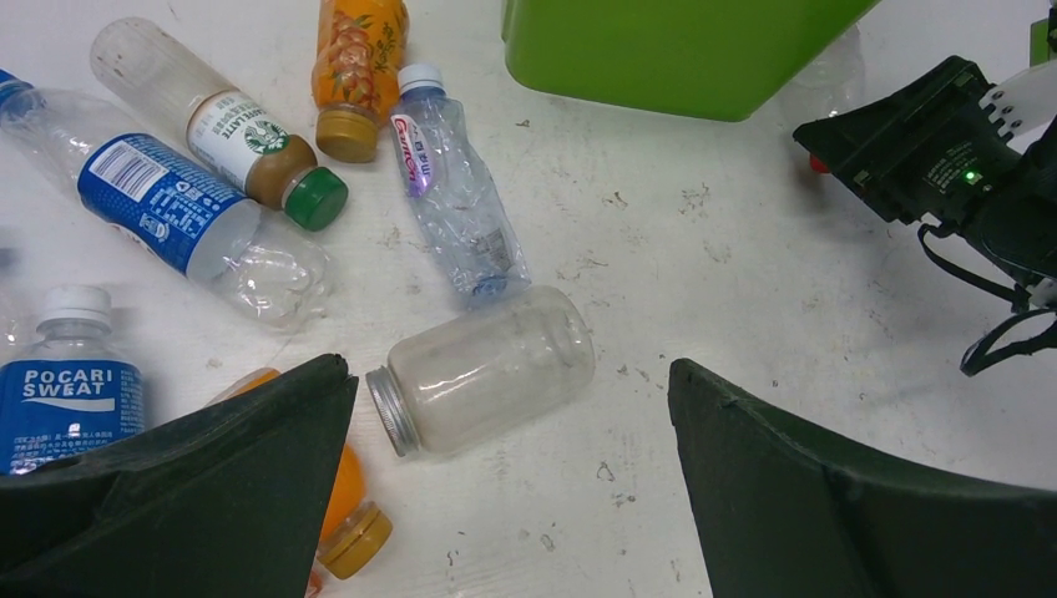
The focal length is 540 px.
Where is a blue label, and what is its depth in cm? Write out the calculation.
Position in the image: (145, 187)
Endpoints: (95, 153), (206, 229)
Size in the image = √((206 - 95)² + (229 - 153)²) = 135 px
Actual size ≈ 7.6 cm
Distance = focal length × actual size / size in the image = 540 × 7.6 / 135 = 30.4 cm
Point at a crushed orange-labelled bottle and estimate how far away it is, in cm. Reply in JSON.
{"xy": [358, 526], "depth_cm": 29.1}
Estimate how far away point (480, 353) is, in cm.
32.9
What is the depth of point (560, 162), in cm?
42.7
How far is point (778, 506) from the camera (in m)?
0.08
